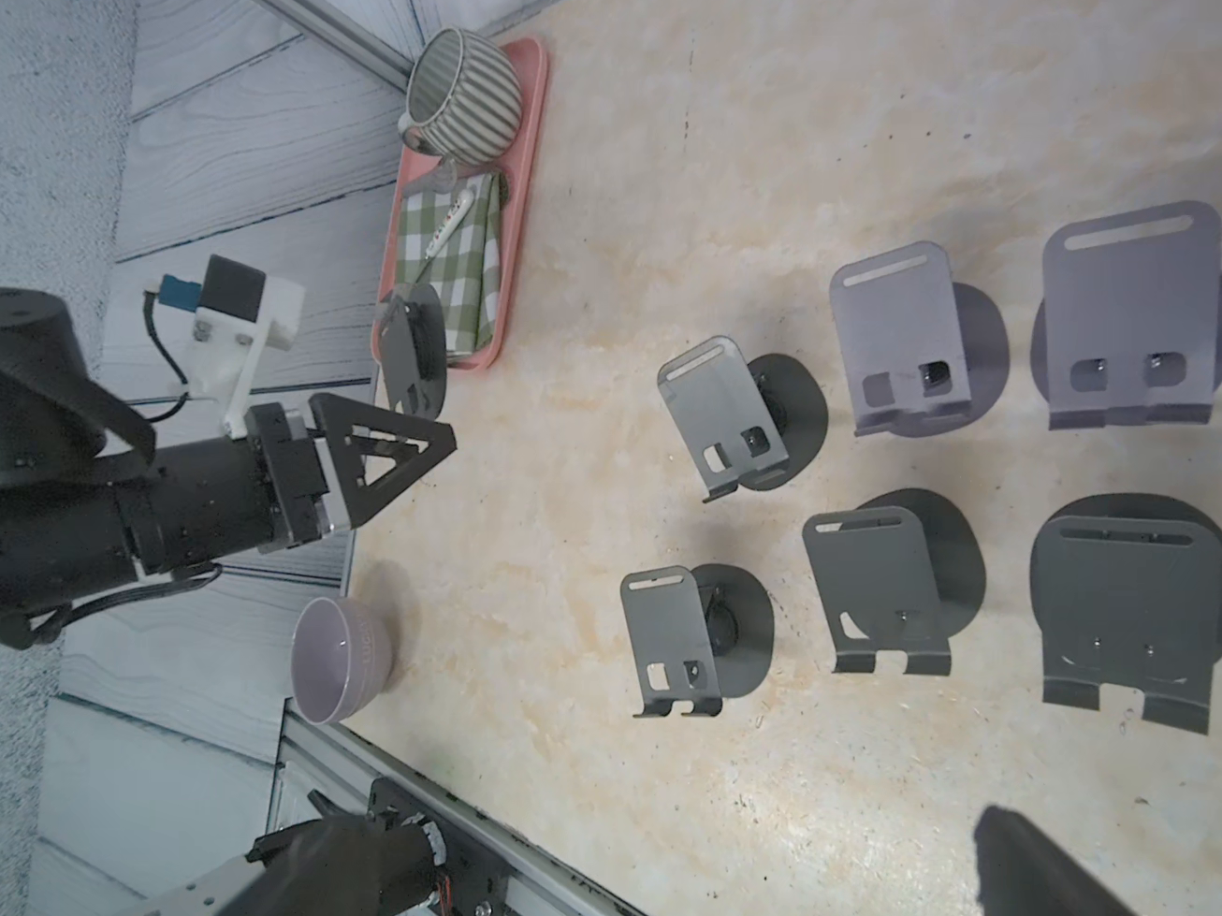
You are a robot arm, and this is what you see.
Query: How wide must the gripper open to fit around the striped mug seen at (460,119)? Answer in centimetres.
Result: I'd say 11.1 centimetres.
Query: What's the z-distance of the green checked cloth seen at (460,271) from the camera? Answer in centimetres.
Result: Estimated at 61.4 centimetres.
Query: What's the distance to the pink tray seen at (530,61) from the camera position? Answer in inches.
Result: 23.4 inches.
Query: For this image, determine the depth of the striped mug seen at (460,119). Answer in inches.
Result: About 22.0 inches from the camera.
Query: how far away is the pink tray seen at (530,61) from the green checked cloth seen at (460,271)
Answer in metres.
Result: roughly 0.195 metres
